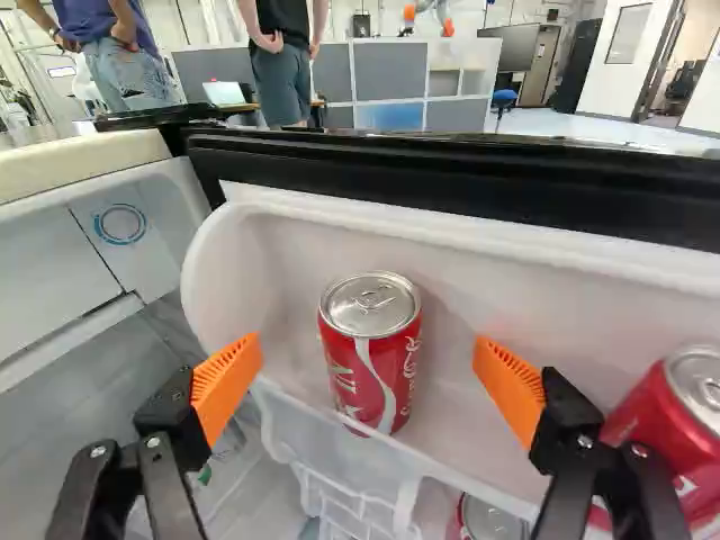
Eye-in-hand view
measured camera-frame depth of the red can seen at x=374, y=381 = 14.5cm
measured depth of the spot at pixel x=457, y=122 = 340.3cm
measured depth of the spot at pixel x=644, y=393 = 10.6cm
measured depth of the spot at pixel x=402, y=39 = 276.4cm
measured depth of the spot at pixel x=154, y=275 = 29.2cm
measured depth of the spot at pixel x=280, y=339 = 23.9cm
